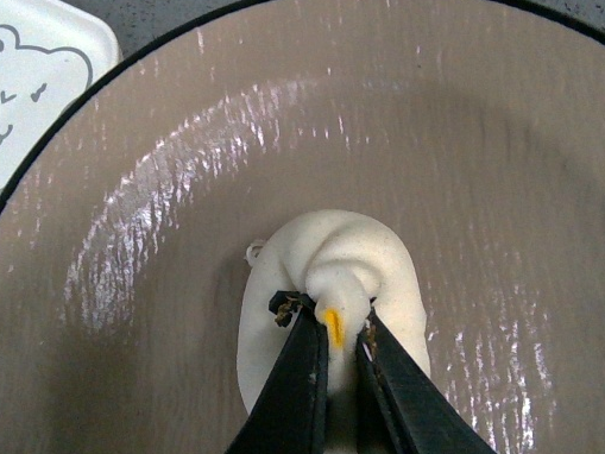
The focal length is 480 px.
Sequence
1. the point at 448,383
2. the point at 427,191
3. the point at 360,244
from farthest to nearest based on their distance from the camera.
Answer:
1. the point at 427,191
2. the point at 448,383
3. the point at 360,244

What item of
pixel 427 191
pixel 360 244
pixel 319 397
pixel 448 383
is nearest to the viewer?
pixel 319 397

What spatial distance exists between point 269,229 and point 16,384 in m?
0.088

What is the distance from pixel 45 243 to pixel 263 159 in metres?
0.076

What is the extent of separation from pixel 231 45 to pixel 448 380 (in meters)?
0.126

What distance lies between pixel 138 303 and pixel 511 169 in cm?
12.4

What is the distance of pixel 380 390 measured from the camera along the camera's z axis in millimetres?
73

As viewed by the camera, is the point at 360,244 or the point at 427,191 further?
the point at 427,191

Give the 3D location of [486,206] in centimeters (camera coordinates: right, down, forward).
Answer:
(5.6, -0.6, 14.5)

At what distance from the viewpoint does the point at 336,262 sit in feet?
0.316

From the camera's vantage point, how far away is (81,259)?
0.152 meters

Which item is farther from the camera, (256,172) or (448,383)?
(256,172)

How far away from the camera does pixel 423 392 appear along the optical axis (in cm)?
7.3

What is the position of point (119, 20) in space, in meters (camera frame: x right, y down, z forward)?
(-0.097, -0.109, 0.246)

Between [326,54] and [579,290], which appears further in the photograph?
[326,54]

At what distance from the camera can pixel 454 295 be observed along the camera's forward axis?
0.456 ft

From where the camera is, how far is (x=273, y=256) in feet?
0.361

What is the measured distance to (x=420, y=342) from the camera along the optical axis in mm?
105

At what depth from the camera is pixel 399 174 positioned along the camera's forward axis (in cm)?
15.5

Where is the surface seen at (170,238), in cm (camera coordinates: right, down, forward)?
(-4.5, 0.4, 16.0)

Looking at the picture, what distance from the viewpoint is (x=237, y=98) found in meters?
0.165

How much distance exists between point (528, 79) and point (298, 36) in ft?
0.241

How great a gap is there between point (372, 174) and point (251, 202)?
4.2 centimetres
